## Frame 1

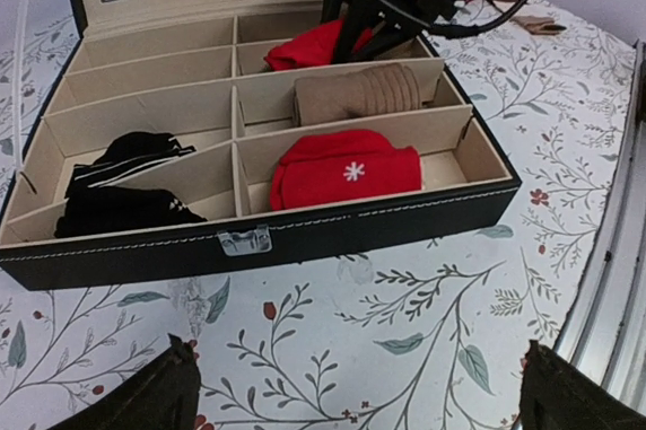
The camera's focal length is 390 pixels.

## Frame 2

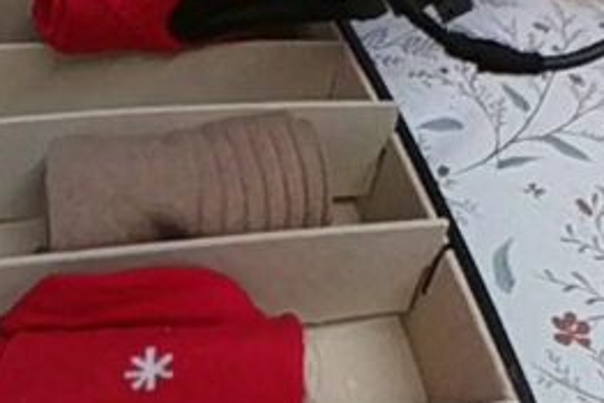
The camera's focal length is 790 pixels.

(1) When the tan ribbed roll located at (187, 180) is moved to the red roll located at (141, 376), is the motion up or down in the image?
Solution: Down
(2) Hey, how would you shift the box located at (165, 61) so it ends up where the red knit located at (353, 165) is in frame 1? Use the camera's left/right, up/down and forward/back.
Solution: Right by 0.160 m, down by 0.091 m and back by 0.067 m
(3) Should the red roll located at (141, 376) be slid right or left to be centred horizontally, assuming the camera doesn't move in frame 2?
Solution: Right
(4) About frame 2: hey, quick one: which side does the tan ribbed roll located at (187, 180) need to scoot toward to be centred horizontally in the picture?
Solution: Right
